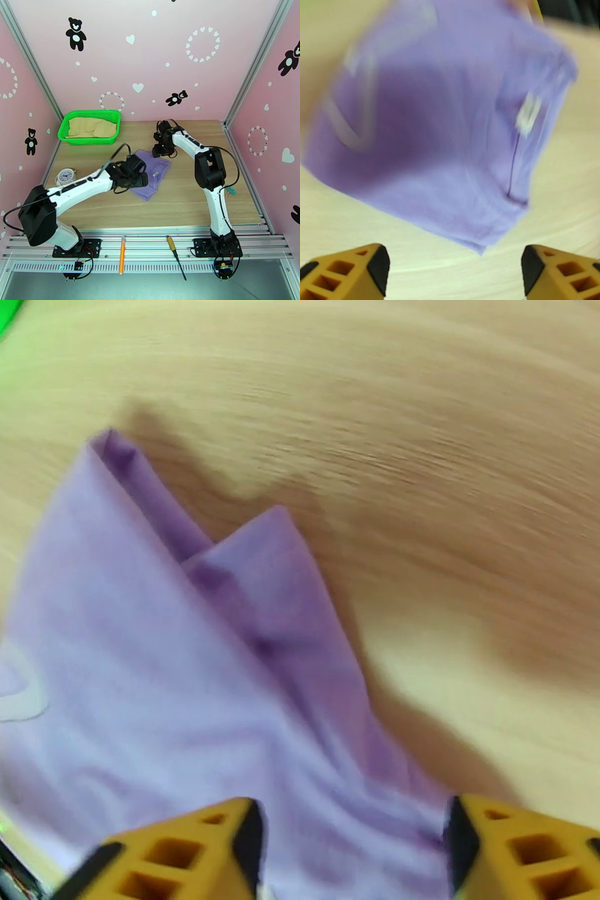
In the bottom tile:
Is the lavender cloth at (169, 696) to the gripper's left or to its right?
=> left
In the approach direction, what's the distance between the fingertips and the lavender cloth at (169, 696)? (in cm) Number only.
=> 5.5
